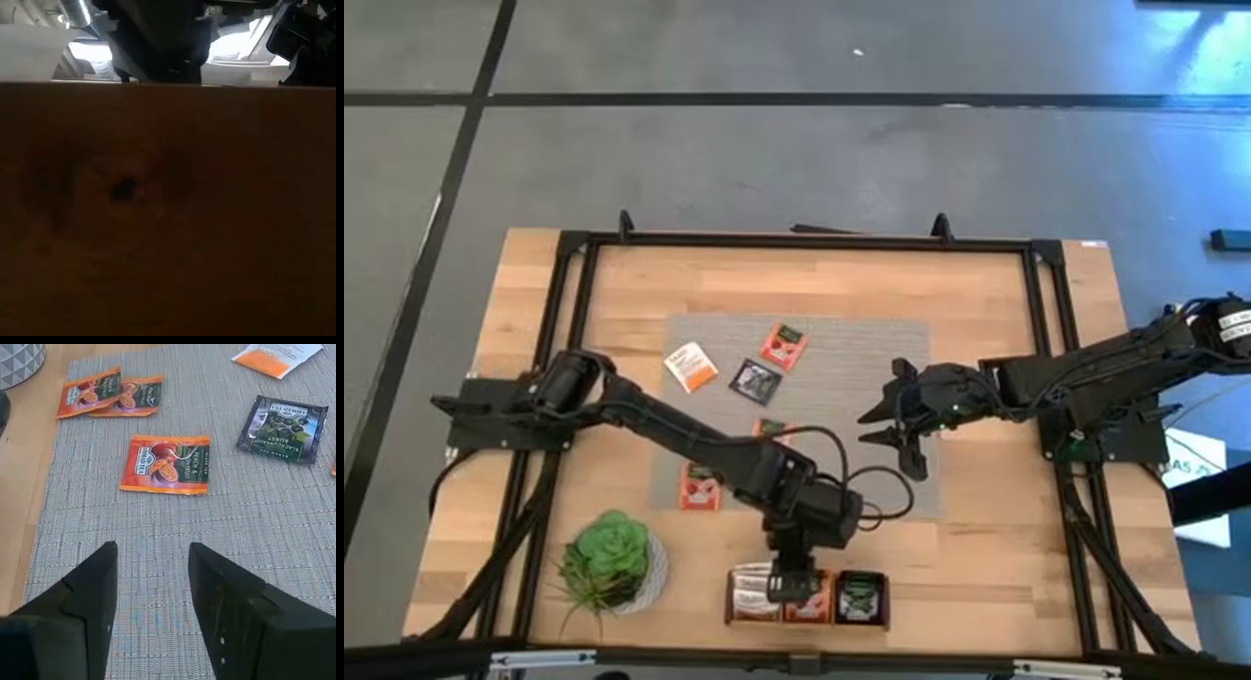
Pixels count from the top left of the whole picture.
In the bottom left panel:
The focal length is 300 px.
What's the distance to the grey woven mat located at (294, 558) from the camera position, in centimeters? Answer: 23.1 centimeters
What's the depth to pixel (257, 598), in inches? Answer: 2.8 inches
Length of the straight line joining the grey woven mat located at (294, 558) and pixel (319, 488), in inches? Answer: 2.7 inches
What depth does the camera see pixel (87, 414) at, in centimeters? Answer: 32.8 centimeters
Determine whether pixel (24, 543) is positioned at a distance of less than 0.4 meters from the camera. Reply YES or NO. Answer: YES
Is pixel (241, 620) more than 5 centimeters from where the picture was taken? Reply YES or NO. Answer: YES
